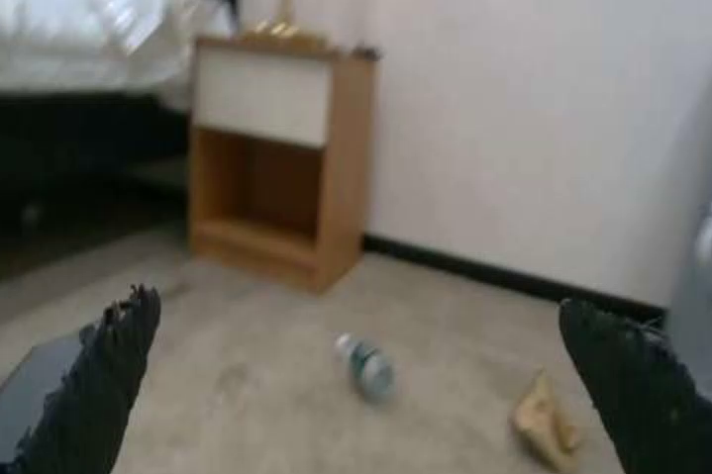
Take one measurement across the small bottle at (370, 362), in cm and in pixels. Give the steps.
Physical size ≈ 6.3 cm
Opposite edges: (350, 373), (383, 356)
Size in the image = sqrt((383 - 350)^2 + (373 - 356)^2) = 37 px
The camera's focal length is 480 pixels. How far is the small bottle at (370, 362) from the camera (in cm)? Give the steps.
Distance = focal length * physical size / size in the image = 480 * 6.3 / 37 = 81.7 cm
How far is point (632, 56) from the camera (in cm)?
117.7
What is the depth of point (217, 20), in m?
1.44
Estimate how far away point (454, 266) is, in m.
1.44
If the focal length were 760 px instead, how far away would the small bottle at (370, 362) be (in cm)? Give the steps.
Distance = focal length * physical size / size in the image = 760 * 6.3 / 37 = 129.4 cm
